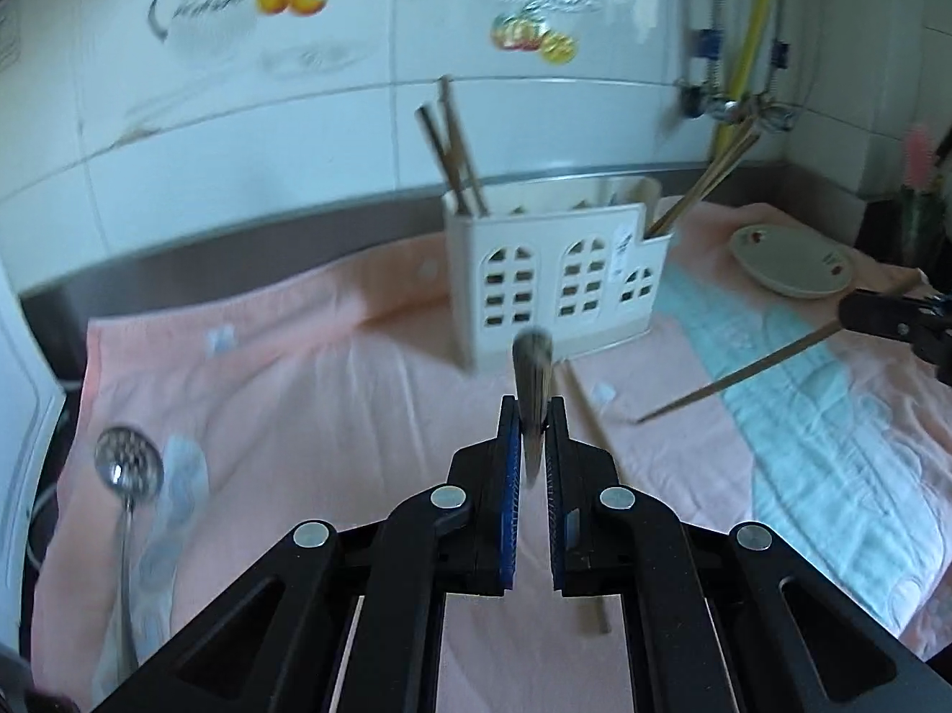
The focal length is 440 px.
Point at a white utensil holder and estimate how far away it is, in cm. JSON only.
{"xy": [559, 257], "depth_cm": 33.6}
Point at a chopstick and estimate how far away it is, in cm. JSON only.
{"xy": [719, 169], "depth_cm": 33.2}
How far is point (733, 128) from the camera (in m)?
0.57
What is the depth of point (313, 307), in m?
0.39
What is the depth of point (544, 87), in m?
0.44
